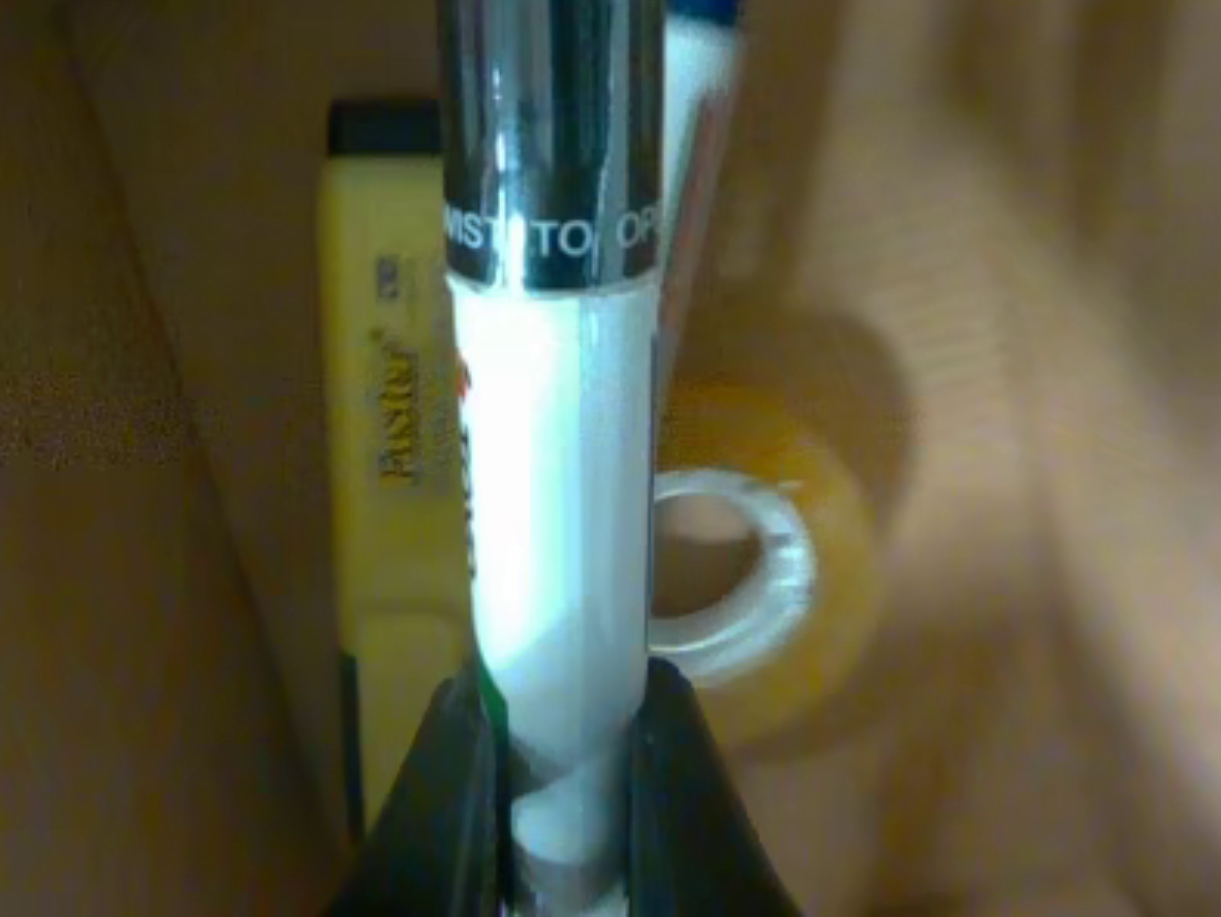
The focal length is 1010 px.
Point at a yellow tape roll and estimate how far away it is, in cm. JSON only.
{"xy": [736, 438], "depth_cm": 15.6}
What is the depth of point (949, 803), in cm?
17.6
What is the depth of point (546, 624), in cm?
7.4
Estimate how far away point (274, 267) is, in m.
0.159
